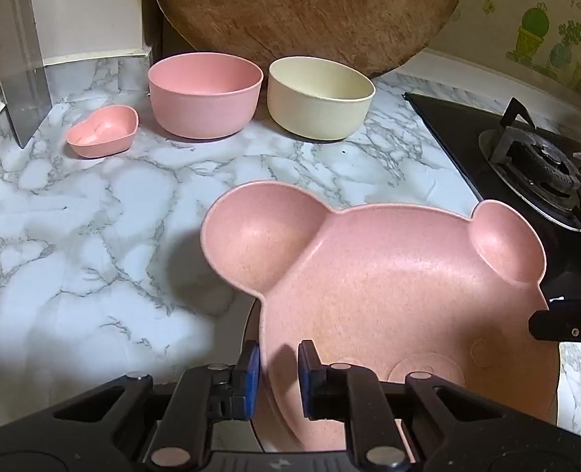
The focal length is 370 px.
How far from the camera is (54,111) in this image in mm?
350

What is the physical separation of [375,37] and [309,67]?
0.10 meters

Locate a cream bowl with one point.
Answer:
(319, 97)

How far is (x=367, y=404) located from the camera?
0.08m

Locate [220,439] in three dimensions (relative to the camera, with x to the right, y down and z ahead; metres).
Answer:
(-0.035, 0.103, 0.162)

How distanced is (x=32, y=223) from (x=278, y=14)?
327mm

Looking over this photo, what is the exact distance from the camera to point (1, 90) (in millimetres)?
247

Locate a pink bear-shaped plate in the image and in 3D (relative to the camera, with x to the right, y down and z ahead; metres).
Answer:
(381, 288), at (0.052, 0.030, 0.204)

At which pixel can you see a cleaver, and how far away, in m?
(15, 82), 0.267 m

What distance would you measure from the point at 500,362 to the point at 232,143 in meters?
0.29

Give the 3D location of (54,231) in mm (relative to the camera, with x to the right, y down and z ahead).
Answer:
(-180, -6, 238)

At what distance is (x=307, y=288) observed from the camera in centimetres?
18.6

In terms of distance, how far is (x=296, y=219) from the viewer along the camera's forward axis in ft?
0.66

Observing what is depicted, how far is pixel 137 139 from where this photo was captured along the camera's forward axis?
12.94 inches

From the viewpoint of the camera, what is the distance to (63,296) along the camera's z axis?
0.20 metres

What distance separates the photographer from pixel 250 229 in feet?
0.64

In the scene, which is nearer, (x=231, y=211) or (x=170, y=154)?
(x=231, y=211)

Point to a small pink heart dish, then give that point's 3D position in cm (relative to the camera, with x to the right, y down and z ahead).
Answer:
(102, 130), at (-18.5, -10.7, 32.0)

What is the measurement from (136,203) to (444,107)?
1.493 feet

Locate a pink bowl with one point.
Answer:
[203,95]

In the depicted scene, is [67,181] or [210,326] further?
[67,181]

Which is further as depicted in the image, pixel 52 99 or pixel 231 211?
pixel 52 99
